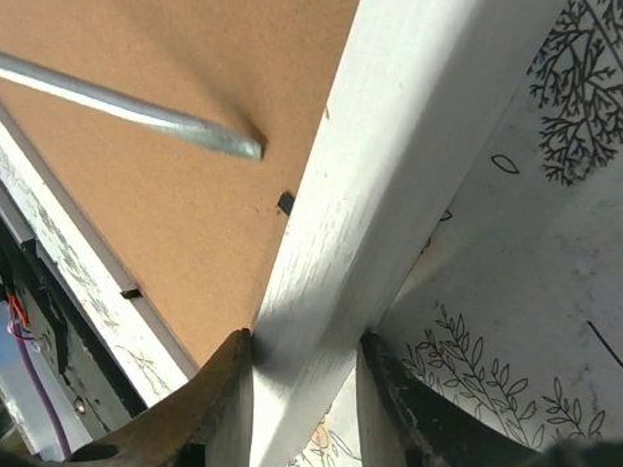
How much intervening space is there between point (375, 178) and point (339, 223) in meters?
0.013

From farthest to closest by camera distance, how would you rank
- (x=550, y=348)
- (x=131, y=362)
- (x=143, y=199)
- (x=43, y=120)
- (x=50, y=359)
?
(x=50, y=359) > (x=131, y=362) > (x=43, y=120) > (x=143, y=199) > (x=550, y=348)

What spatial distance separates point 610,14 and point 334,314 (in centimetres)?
7.0

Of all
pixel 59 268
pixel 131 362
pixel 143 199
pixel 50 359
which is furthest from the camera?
pixel 50 359

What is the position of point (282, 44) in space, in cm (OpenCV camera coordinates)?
(-0.7, -4.3, 13.6)

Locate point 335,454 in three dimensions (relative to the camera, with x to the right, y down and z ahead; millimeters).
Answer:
(8, 72, 182)

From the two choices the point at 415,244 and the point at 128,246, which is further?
the point at 128,246

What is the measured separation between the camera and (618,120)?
87mm

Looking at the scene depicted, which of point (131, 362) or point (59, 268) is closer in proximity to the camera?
point (131, 362)

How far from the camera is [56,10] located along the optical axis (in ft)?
0.741

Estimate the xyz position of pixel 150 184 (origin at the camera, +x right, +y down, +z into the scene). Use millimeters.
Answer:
(-61, -18, 219)

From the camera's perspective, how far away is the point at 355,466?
17.6 cm

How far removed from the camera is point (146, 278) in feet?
0.842

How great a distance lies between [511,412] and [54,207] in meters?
0.266

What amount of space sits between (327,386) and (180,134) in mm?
75

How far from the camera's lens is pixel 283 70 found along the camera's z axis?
139 mm

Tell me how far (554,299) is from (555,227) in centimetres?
1.4

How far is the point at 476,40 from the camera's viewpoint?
80 millimetres

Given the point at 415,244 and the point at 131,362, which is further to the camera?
the point at 131,362

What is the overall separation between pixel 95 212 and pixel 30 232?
0.175m

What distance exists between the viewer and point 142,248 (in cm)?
24.8

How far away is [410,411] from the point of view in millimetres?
89

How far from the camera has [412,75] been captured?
0.083m
